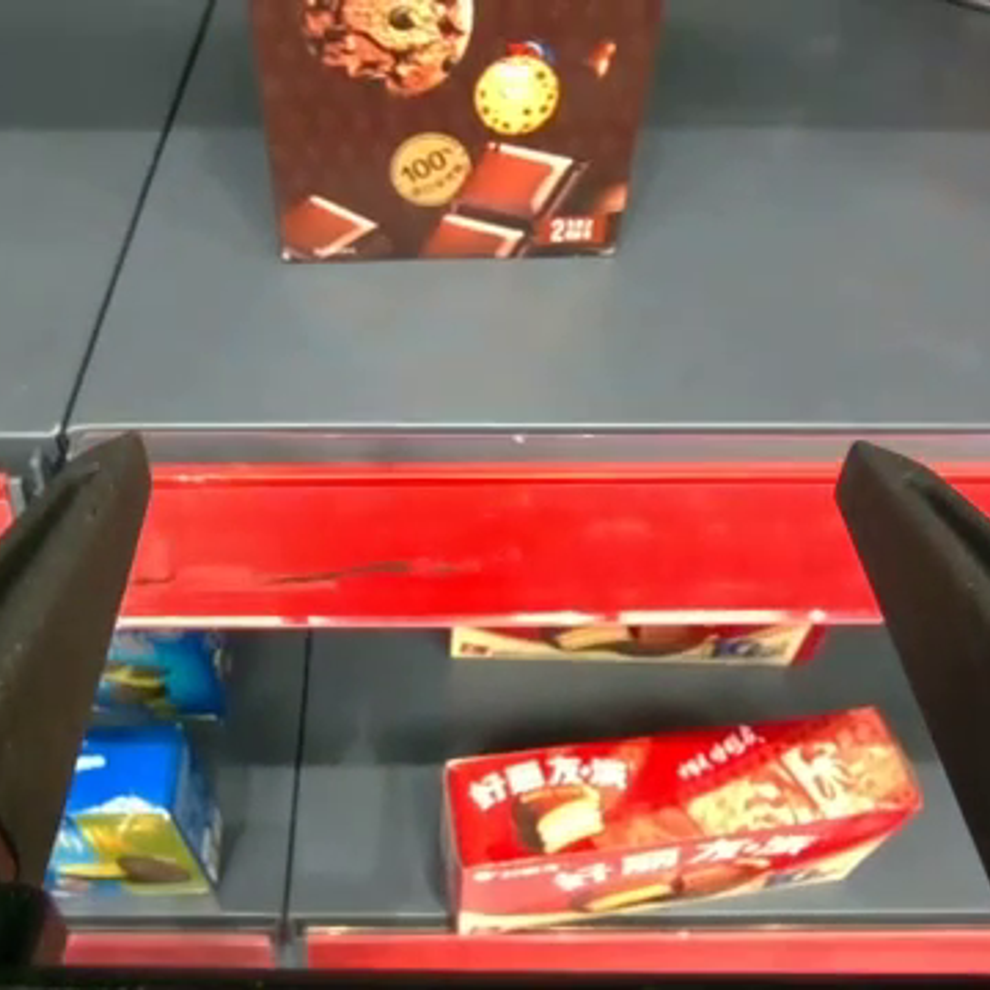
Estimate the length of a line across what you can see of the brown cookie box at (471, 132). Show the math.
Real size ≈ 9.3 cm
Opposite edges: (265, 132), (639, 132)
Apparent size = 639 - 265 = 374 px
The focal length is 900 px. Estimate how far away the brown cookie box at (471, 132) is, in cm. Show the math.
Depth = focal length * real size / apparent size = 900 * 9.3 / 374 = 22.4 cm
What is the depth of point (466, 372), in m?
0.219
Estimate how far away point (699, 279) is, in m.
0.243
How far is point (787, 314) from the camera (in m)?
0.234
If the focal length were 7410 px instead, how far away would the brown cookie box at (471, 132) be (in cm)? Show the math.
Depth = focal length * real size / apparent size = 7410 * 9.3 / 374 = 184.3 cm
